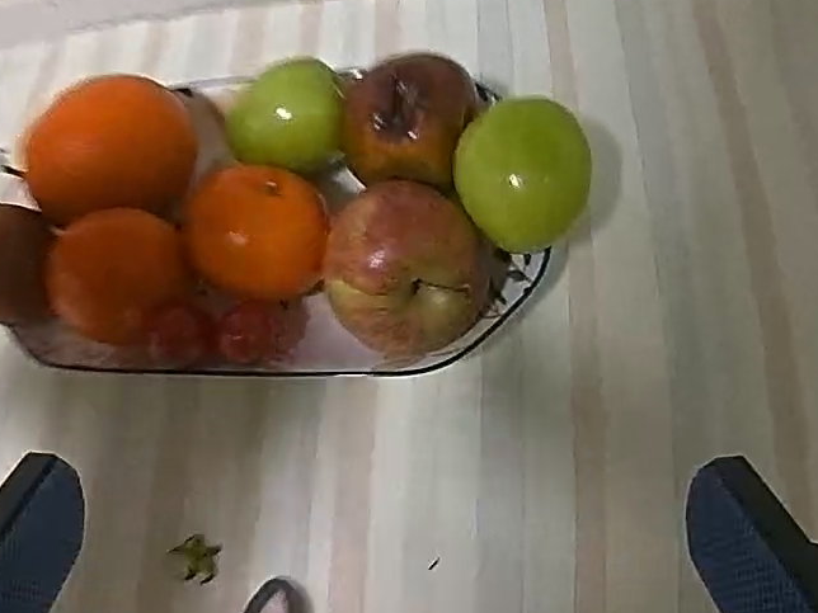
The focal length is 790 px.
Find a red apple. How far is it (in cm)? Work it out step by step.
Pixel: (404, 260)
Edges: (361, 195), (446, 344)
Size in pixels = sqrt((446 - 361)**2 + (344 - 195)**2) = 172 px
Actual size ~ 6.4 cm
Depth = focal length * actual size / size in pixels = 790 * 6.4 / 172 = 29.4 cm
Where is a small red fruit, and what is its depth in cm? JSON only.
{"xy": [179, 330], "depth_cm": 30.7}
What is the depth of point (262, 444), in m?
0.32
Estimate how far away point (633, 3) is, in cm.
41.1
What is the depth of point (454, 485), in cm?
30.1
